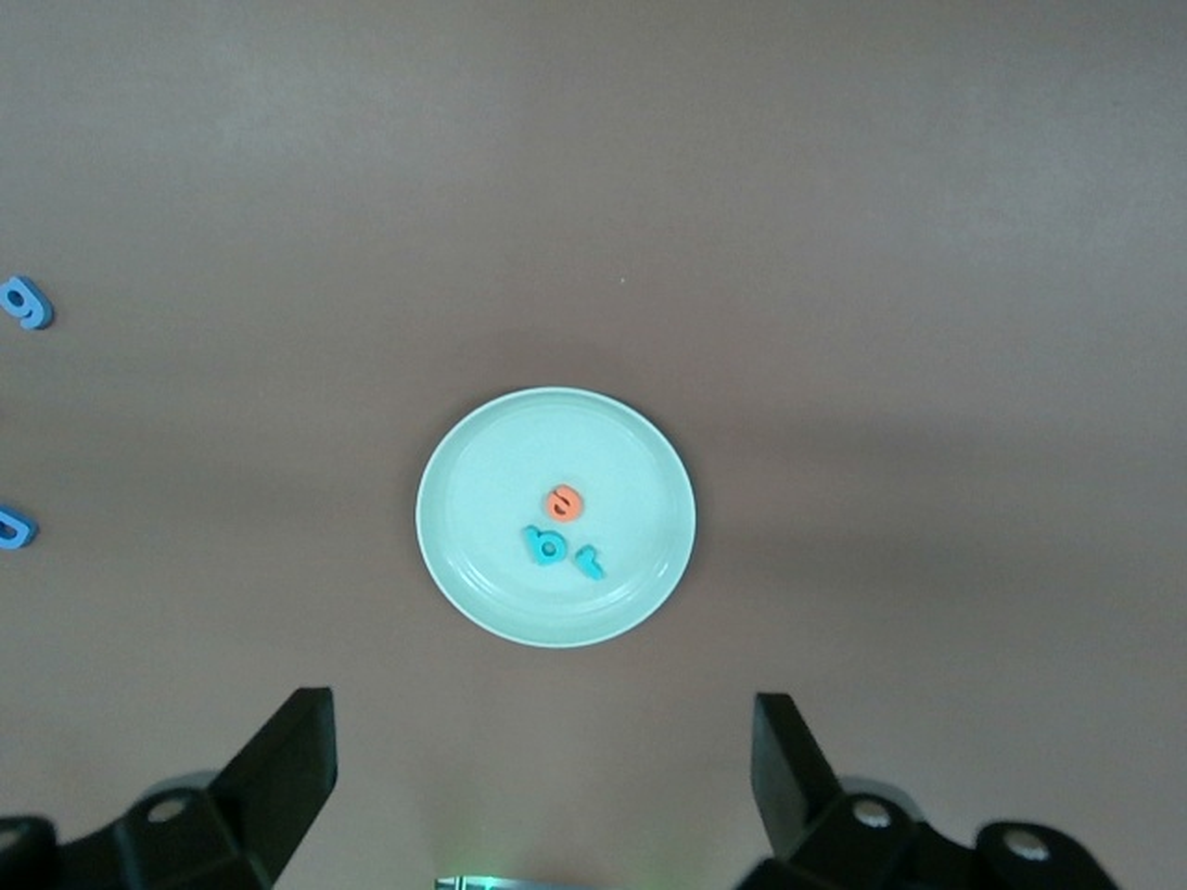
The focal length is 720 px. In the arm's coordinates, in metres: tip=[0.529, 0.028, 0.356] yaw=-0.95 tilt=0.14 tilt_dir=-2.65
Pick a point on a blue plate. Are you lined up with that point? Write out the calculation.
Blue plate: at (542, 575)
Where the gripper would land: (586, 406)
Error right in the picture ≈ -0.036 m
Error up in the picture ≈ -0.133 m
Picture right, in the arm's axes = (cos(yaw), sin(yaw)) = (cos(-0.95), sin(-0.95)) = (0.582, -0.813)
Picture up, in the arm's axes = (-sin(yaw), cos(yaw)) = (0.813, 0.582)
Move = error right × picture right + error up × picture up = -0.036 × (0.582, -0.813) + (-0.133) × (0.813, 0.582) = (-0.129, -0.048) m
Target = tip + move = (0.529, 0.028) + (-0.129, -0.048) = (0.400, -0.020) m
Distance to move = √((-0.129)² + (-0.048)²) = 0.138 m
Lined up (within 0.02 m)? 0.138 ≥ 0.02, so no
